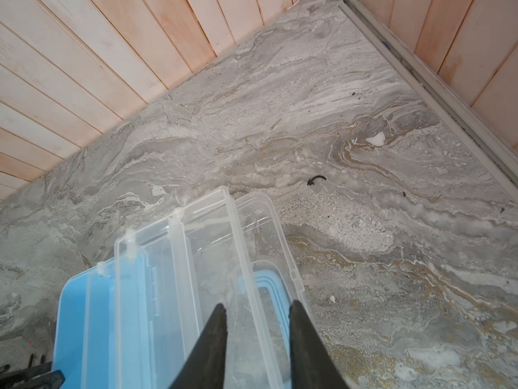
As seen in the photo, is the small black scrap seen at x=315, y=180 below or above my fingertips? above
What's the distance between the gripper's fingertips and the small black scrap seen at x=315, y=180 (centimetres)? 22.7 centimeters
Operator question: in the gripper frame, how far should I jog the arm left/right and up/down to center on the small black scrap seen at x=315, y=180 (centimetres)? right 8.8 centimeters, down 3.3 centimeters
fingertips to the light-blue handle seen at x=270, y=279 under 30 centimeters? yes
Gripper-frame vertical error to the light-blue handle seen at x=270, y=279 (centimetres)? down 12.9 centimeters
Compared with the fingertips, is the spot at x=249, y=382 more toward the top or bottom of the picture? bottom
